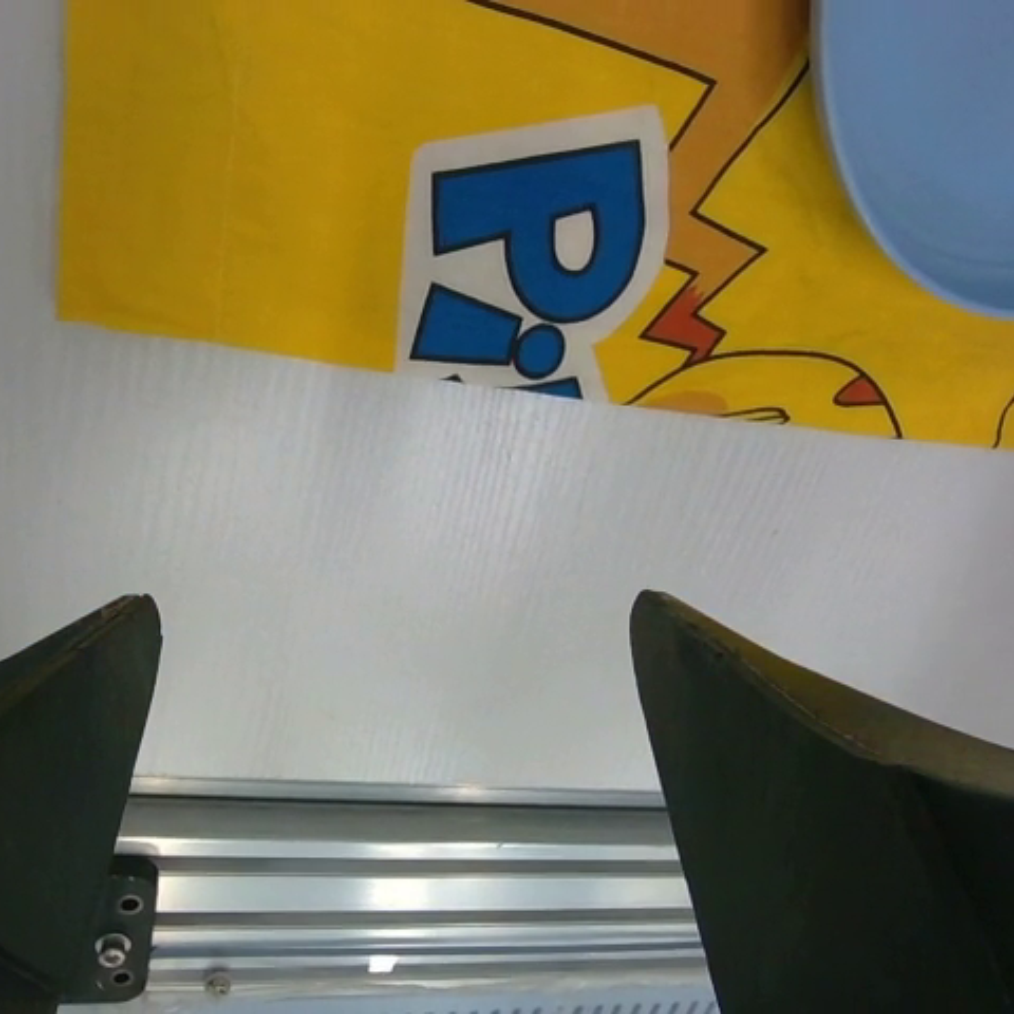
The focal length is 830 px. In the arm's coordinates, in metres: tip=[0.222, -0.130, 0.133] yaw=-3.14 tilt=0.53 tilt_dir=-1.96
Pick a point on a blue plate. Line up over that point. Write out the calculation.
Blue plate: at (932, 85)
Where the gripper would land: (312, 426)
Error right in the picture ~ 0.189 m
Error up in the picture ~ 0.098 m
Picture right, in the arm's axes = (cos(yaw), sin(yaw)) = (cos(-3.14), sin(-3.14)) = (-1.000, -0.002)
Picture up, in the arm's axes = (-sin(yaw), cos(yaw)) = (0.002, -1.000)
Move = error right * picture right + error up * picture up = 0.189 * (-1.000, -0.002) + 0.098 * (0.002, -1.000) = (-0.189, -0.098) m
Goal = tip + move = (0.222, -0.130) + (-0.189, -0.098) = (0.033, -0.228) m
Length of the move = sqrt((-0.189)**2 + (-0.098)**2) = 0.213 m
Already lined up (within 0.02 m)? 0.213 >= 0.02, so no
